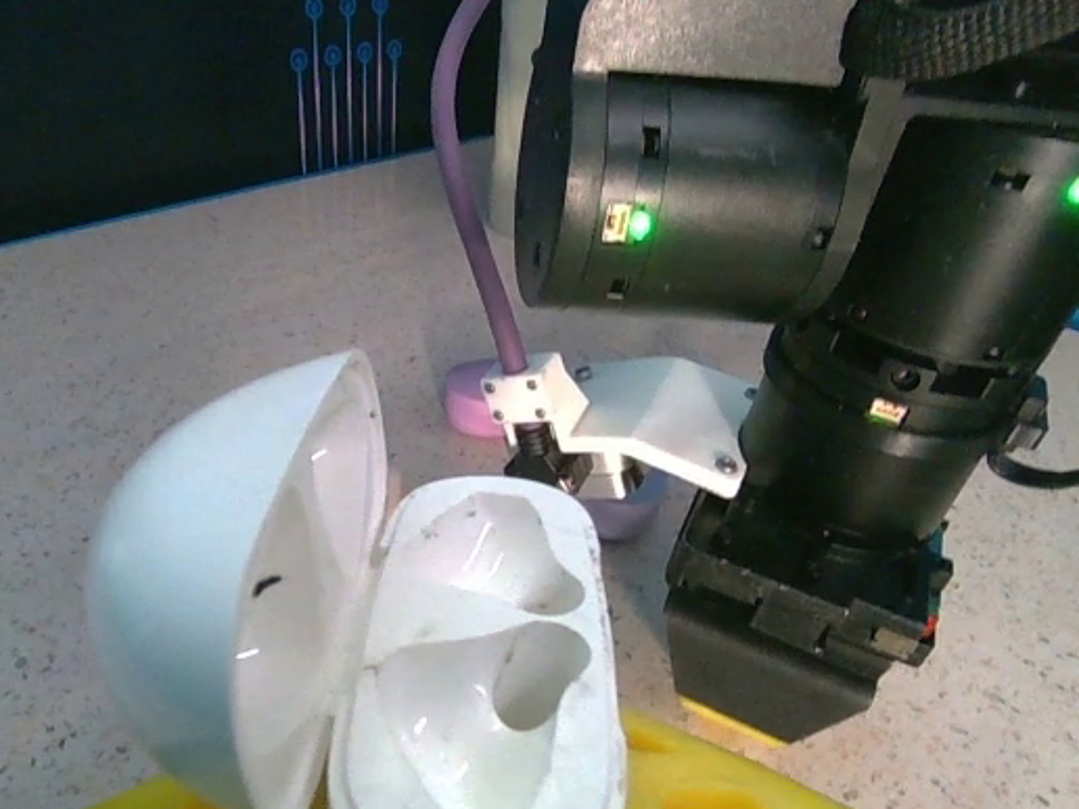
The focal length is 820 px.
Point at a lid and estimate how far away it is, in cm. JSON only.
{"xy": [239, 529], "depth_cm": 5.2}
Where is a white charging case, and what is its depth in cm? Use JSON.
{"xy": [419, 655], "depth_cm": 6.2}
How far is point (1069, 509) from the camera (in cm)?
39.6
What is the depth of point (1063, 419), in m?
0.47
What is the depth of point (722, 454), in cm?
22.4
